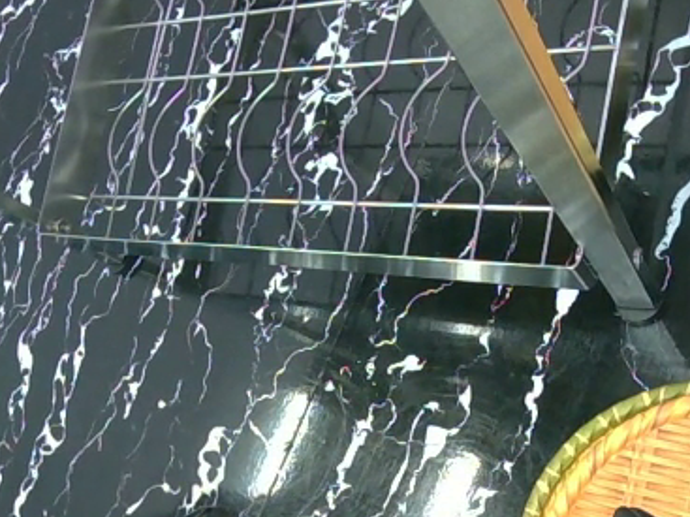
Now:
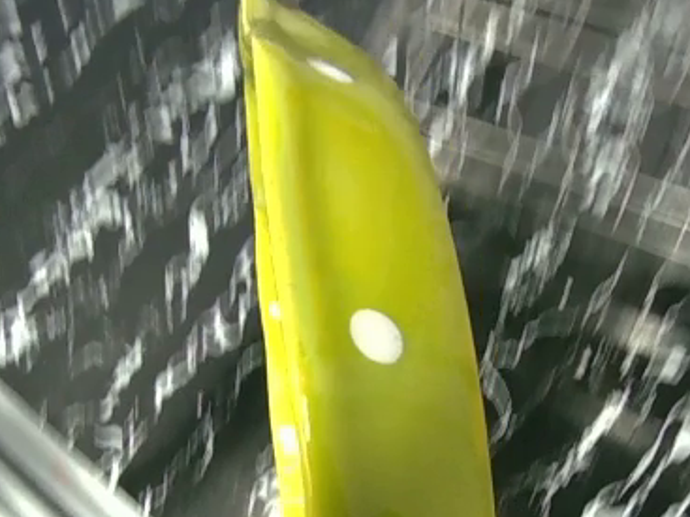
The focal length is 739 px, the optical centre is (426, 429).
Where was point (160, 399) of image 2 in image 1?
[18, 509]
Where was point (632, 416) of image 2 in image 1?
[380, 424]
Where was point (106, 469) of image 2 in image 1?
out of view
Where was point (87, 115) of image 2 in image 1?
out of view
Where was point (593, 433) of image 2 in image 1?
[348, 452]
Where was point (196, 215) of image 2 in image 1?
[19, 332]
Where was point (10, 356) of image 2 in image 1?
out of view
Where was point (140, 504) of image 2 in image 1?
out of view
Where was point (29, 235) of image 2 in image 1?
out of view
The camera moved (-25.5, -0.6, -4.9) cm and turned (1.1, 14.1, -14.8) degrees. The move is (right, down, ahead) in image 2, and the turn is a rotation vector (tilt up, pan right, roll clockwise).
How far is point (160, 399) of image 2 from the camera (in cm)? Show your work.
Match in image 1: (18, 509)
Lens distortion: small
With the camera's turn undone = (18, 509) rotated by (-1.1, -14.1, 14.8) degrees = (-273, 386)
Parallax in x = -273 - 160 = -433 px
Pixels from centre = -273 - 426 = -699 px
Depth = (focal length · move right - pixels from centre · move ahead) / parallax = (739 · (-25.5) - (-699) · (-4.9)) / (-433) = (-18844.5 - 3425.1) / (-433) = -22269.6 / (-433) = 51.4 cm
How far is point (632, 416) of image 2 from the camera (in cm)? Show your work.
Match in image 1: (380, 424)
Lens distortion: small
With the camera's turn undone = (380, 424) rotated by (-1.1, -14.1, 14.8) degrees = (194, 402)
Parallax in x = 194 - 632 = -438 px
Pixels from centre = 194 - 426 = -232 px
Depth = (focal length · move right - pixels from centre · move ahead) / parallax = (739 · (-25.5) - (-232) · (-4.9)) / (-438) = (-18844.5 - 1136.8) / (-438) = -19981.3 / (-438) = 45.6 cm
